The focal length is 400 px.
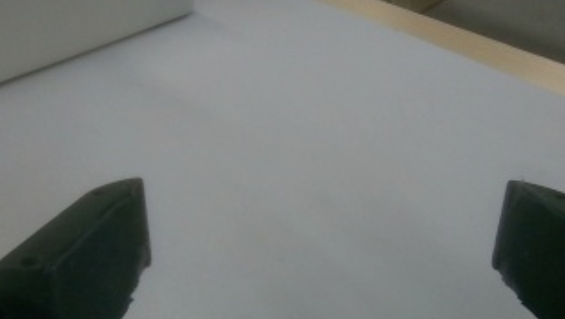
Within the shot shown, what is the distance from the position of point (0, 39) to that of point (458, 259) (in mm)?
363

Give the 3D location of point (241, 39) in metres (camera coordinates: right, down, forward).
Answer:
(-0.039, -0.117, 0.387)

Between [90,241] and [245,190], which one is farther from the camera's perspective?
[245,190]

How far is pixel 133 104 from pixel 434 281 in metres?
0.25

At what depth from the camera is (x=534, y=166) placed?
0.26 metres

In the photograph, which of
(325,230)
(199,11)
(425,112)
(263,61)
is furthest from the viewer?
(199,11)

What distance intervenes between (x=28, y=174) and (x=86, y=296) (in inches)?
9.24

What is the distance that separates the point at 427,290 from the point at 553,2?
250.3 centimetres

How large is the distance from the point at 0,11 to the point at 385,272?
0.33m

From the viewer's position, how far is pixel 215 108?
0.31 metres

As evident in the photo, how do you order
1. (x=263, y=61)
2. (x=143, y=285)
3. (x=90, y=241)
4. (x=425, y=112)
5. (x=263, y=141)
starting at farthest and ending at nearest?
(x=263, y=61)
(x=425, y=112)
(x=263, y=141)
(x=143, y=285)
(x=90, y=241)

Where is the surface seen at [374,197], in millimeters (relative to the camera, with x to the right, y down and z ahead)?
(56, 23, 242)

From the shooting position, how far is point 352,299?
0.20 meters

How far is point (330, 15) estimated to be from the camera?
42.8 cm

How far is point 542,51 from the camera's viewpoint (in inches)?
67.65

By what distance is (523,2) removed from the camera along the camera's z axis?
210.6cm

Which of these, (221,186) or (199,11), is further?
(199,11)

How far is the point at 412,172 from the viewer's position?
0.26m

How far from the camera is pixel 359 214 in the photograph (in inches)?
9.17

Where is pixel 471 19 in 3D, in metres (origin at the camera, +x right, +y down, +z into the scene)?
(0.932, -0.693, 1.959)

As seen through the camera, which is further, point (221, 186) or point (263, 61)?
point (263, 61)

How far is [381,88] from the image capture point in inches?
12.92

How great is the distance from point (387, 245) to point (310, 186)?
5.9cm
